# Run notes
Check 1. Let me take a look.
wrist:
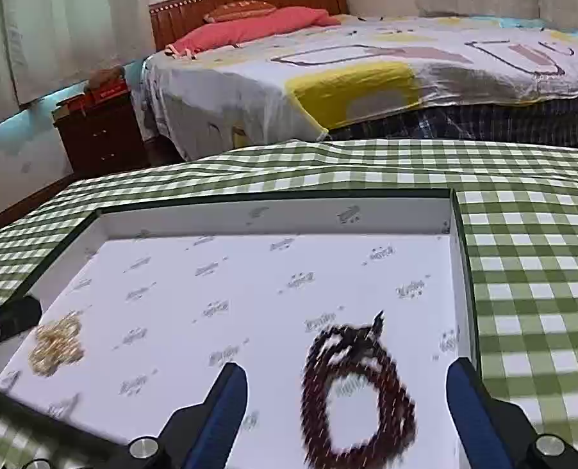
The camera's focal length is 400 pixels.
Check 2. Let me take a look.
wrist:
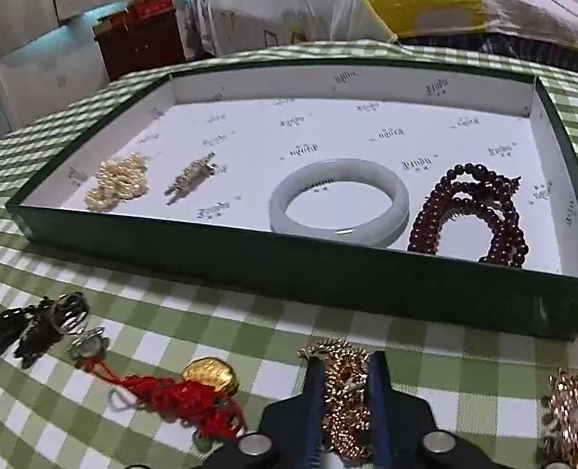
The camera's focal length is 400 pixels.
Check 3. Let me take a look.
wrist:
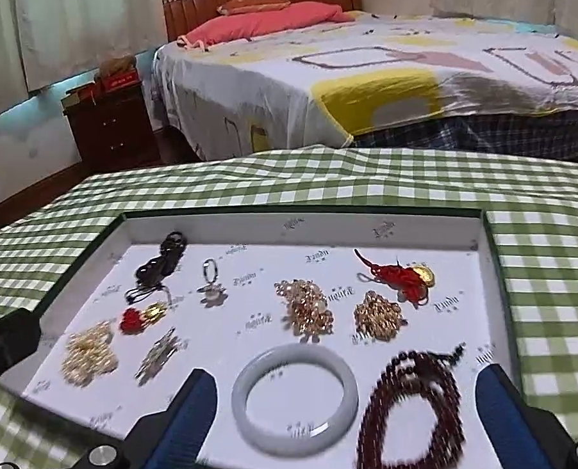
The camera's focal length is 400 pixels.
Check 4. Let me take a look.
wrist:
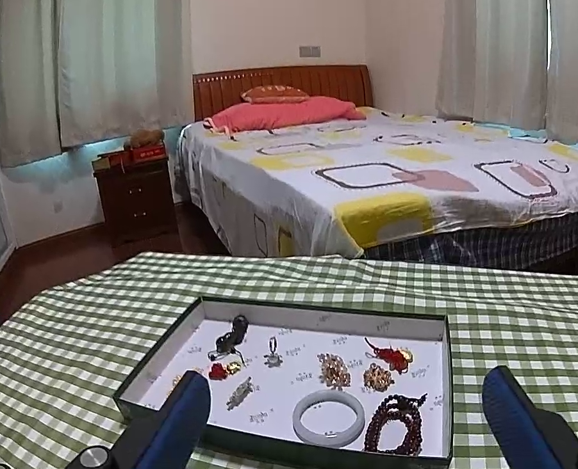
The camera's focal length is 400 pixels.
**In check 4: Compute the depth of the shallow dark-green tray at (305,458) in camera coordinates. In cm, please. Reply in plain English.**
It's about 29.5cm away.

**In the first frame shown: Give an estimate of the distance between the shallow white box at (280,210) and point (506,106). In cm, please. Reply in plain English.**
About 62.4cm apart.

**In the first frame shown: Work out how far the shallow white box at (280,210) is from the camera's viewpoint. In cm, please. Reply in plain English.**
30.9cm, roughly.

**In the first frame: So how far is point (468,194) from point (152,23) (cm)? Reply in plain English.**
That's roughly 242.9cm.

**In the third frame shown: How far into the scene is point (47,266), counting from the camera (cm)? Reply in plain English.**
I'd say 38.9cm.

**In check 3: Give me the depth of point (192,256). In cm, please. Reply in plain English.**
34.3cm from the camera.

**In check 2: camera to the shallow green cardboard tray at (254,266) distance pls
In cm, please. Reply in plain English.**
Close to 15.7cm.

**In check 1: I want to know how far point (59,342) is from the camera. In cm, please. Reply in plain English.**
The camera is 24.2cm from point (59,342).

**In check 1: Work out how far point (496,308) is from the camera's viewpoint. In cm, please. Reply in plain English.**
About 20.6cm.

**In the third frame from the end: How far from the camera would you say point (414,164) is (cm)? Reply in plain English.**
22.2cm, roughly.

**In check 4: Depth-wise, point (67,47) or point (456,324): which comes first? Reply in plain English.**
Should be point (456,324).

